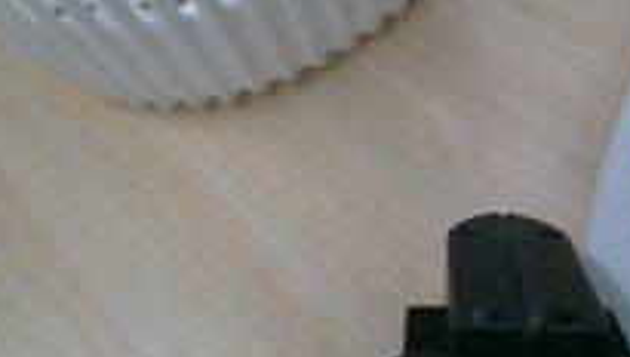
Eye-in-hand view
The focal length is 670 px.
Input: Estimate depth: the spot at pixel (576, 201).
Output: 5 inches
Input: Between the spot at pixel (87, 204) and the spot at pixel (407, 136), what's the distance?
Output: 3 inches
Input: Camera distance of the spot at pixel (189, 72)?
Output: 6 inches
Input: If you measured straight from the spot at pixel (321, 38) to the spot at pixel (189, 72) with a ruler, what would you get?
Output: 1 inch
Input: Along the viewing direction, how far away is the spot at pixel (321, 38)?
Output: 6 inches
